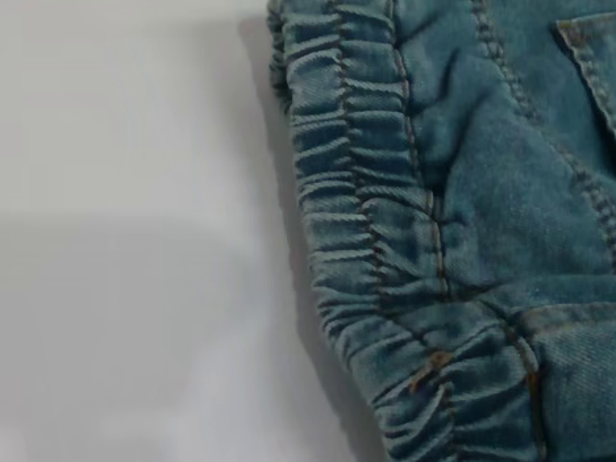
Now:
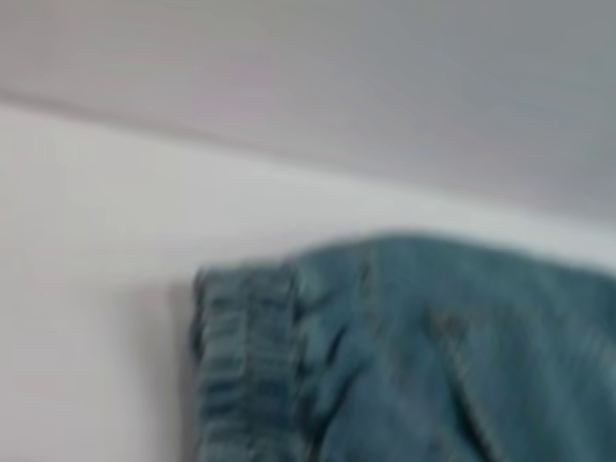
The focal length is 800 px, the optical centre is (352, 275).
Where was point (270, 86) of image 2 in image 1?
out of view
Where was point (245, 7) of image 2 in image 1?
out of view
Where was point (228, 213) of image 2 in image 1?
out of view
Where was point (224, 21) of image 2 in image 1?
out of view
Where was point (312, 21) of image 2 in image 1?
out of view
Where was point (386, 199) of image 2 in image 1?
out of view
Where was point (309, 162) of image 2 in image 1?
out of view
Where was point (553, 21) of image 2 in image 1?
out of view
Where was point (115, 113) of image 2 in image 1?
out of view
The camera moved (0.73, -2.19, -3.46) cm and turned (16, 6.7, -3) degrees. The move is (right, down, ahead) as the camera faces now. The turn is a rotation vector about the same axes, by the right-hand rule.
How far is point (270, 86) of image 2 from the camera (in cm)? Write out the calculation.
Same point in image 1: out of view, so can't triangulate
Estimated depth ~ 37.0 cm
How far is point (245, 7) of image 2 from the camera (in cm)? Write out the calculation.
Same point in image 1: out of view, so can't triangulate
Estimated depth ~ 33.2 cm
